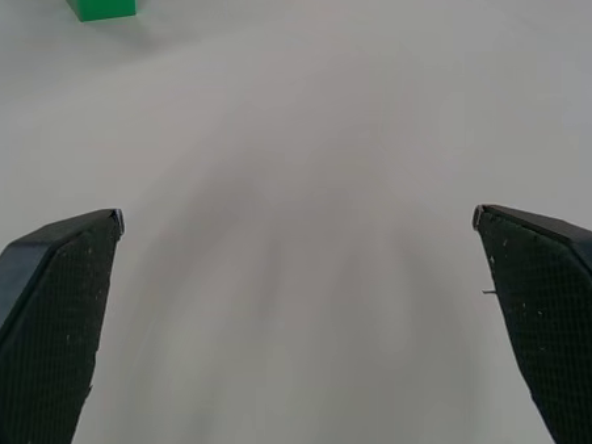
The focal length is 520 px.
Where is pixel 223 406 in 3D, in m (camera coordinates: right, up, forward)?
(-0.019, -0.049, 0.139)

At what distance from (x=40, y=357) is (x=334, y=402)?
0.095m

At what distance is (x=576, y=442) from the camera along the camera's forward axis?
0.073m

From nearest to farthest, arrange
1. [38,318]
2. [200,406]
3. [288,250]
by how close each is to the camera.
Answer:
1. [38,318]
2. [200,406]
3. [288,250]

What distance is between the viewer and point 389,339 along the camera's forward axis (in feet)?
0.522

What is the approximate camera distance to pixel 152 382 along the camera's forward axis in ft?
0.462

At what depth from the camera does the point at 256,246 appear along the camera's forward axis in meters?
0.180

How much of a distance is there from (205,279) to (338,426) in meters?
0.060

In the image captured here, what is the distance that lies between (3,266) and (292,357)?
0.320ft

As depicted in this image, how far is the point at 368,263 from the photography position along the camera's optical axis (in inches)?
7.09

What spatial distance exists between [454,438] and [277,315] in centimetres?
5.9

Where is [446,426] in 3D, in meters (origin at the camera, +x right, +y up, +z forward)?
(0.040, -0.054, 0.139)

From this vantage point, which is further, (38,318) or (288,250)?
(288,250)

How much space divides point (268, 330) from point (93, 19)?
203mm

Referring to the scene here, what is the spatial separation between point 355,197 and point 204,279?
0.070 m

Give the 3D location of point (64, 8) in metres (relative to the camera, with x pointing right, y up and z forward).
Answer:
(-0.132, 0.122, 0.283)

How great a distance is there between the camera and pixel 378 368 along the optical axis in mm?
152

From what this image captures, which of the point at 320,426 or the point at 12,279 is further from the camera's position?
the point at 320,426

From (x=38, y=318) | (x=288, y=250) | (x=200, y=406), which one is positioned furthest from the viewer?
(x=288, y=250)

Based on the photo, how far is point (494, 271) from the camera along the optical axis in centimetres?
10.0

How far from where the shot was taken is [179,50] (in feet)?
0.890

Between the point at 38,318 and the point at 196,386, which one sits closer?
the point at 38,318

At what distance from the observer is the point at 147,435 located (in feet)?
0.427
